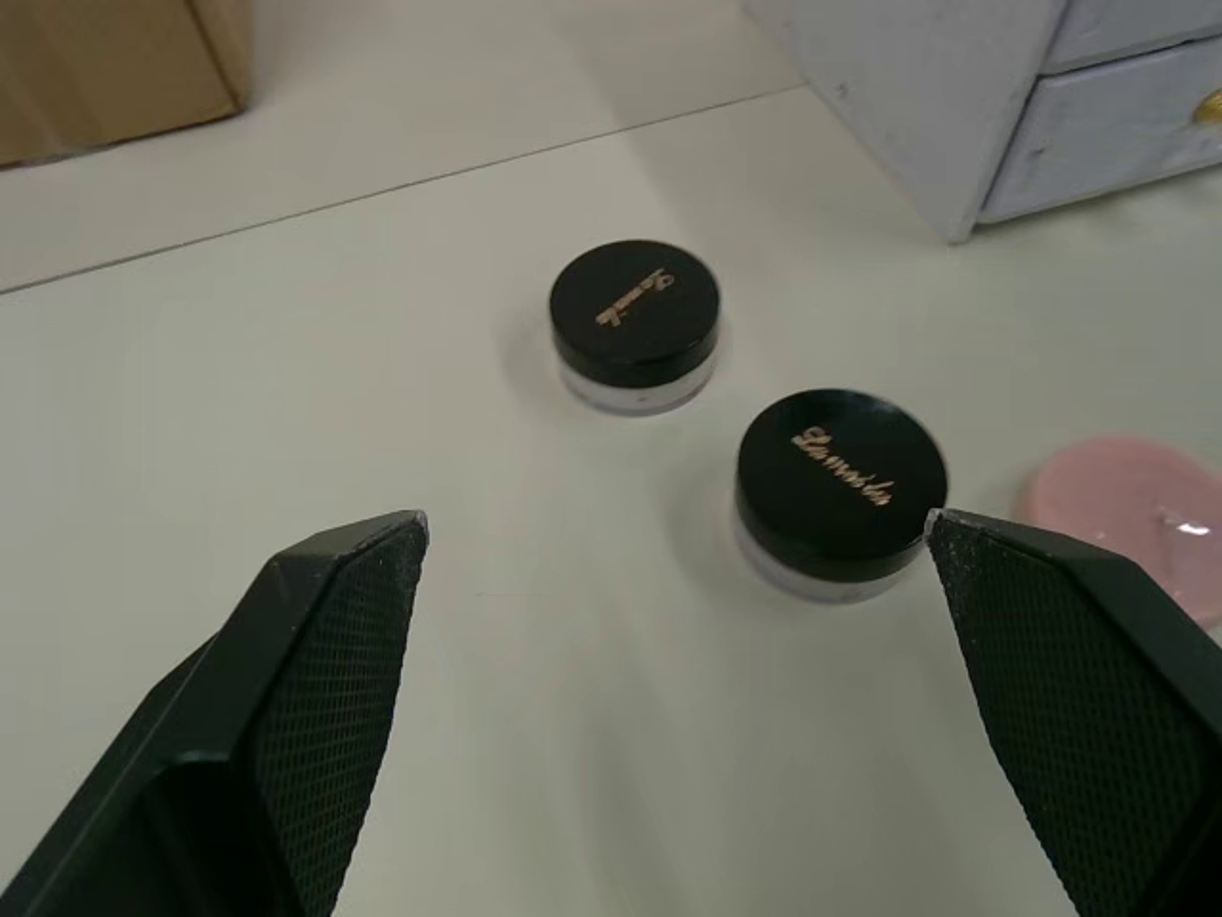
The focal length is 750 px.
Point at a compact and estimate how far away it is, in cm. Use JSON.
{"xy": [842, 476], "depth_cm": 18.5}
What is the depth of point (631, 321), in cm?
22.1
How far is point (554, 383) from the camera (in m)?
0.24
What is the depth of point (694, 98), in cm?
32.5
